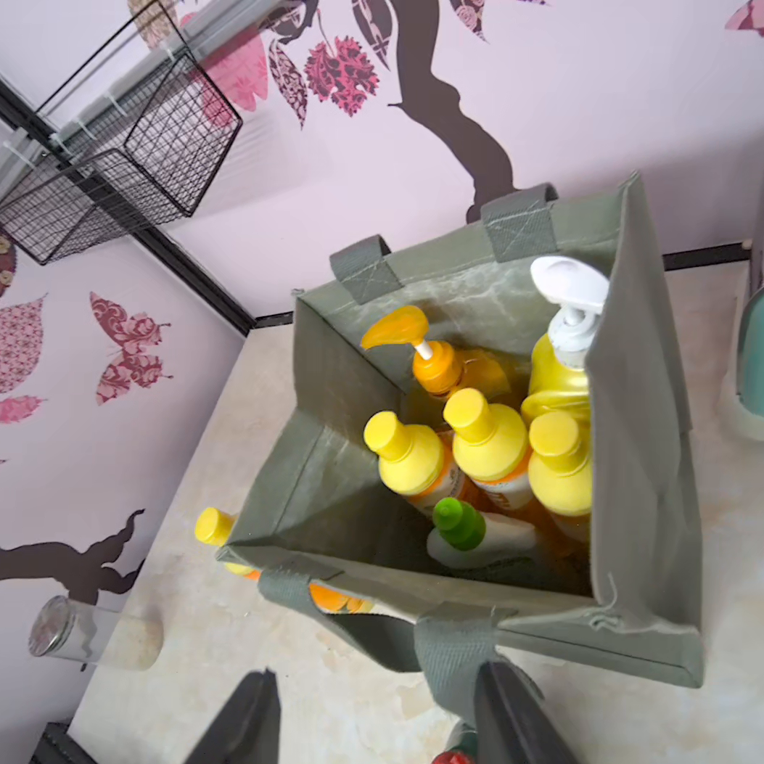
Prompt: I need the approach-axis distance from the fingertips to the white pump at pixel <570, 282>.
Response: 207 mm

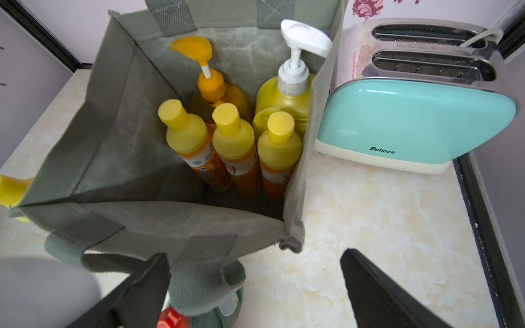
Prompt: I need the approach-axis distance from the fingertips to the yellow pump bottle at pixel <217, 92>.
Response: 196 mm

